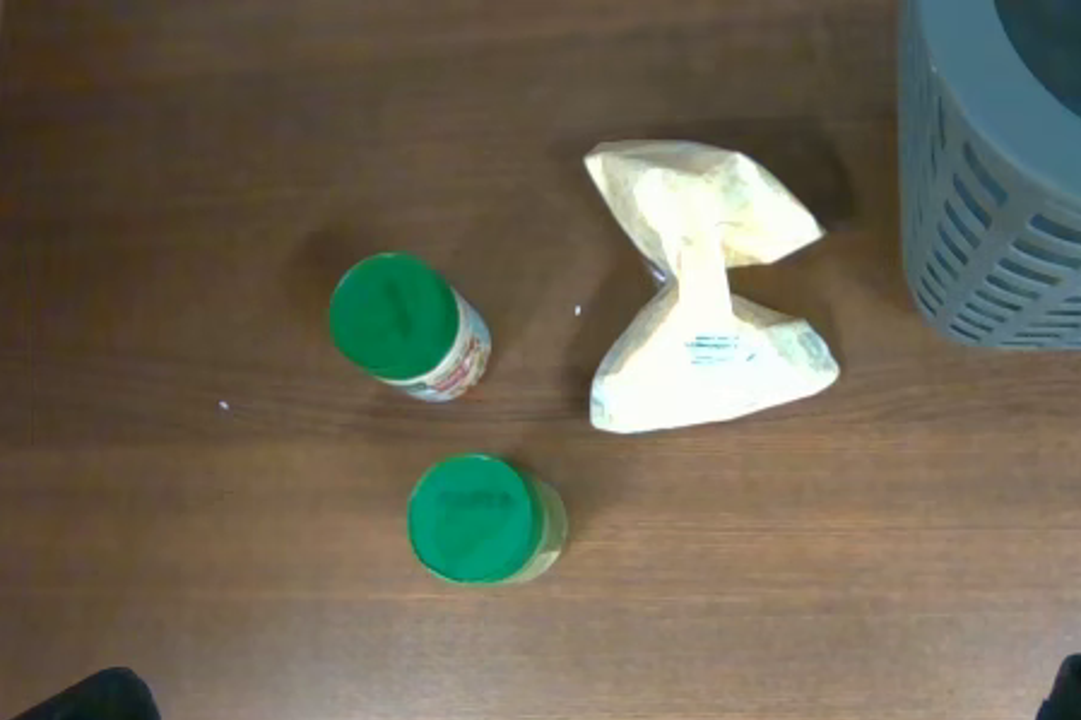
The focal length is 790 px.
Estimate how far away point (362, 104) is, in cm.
54.0
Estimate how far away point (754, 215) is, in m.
0.43
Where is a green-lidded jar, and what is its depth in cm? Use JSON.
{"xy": [485, 514], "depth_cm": 39.0}
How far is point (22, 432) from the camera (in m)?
0.54
